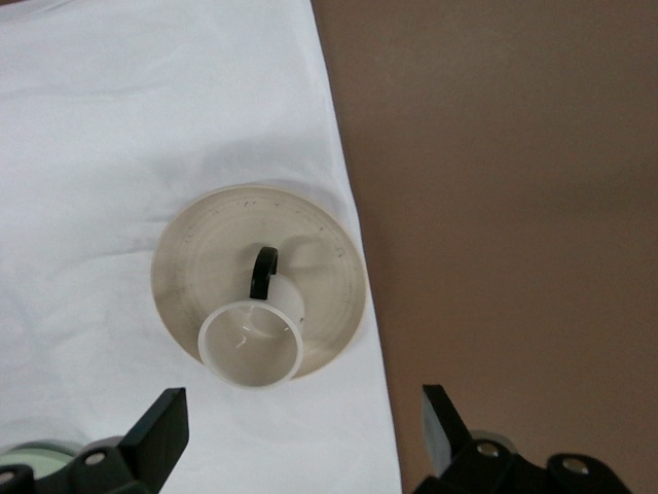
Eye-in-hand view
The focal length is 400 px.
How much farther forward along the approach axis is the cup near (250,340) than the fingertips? 0.278 meters.
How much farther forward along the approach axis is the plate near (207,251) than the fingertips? 0.265 meters.
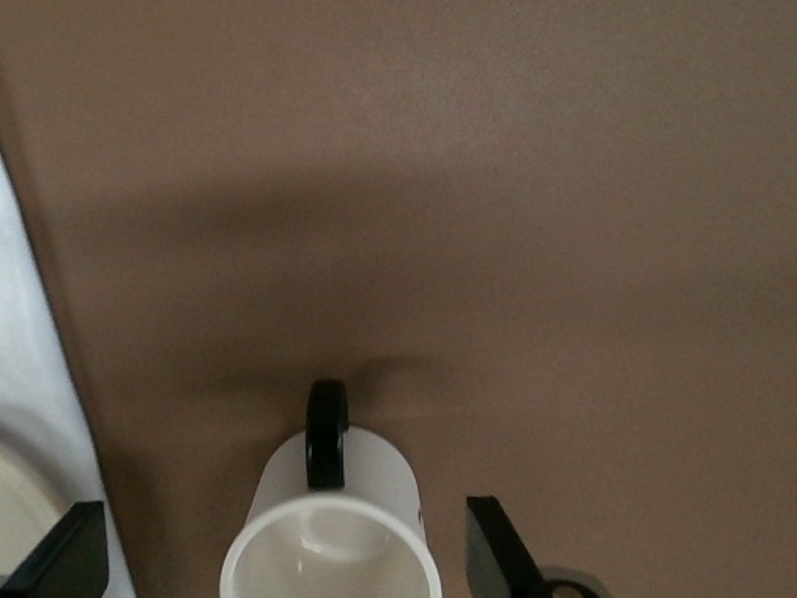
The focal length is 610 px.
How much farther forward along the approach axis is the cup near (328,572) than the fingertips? 0.162 meters.
